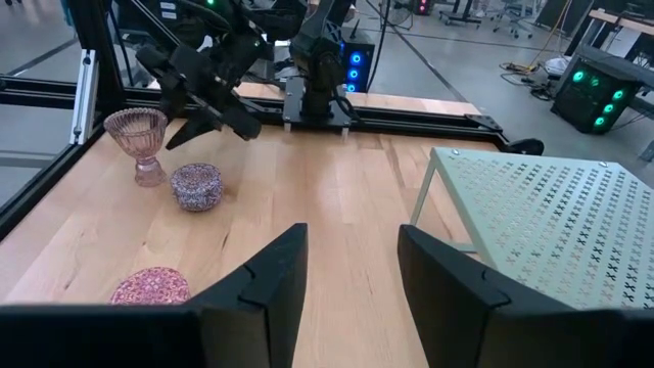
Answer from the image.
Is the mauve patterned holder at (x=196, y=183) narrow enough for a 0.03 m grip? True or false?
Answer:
false
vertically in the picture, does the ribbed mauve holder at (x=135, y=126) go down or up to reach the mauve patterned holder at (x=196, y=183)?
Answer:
down
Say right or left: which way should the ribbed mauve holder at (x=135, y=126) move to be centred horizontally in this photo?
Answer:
right
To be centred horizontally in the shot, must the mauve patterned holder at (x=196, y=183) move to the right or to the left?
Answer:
right
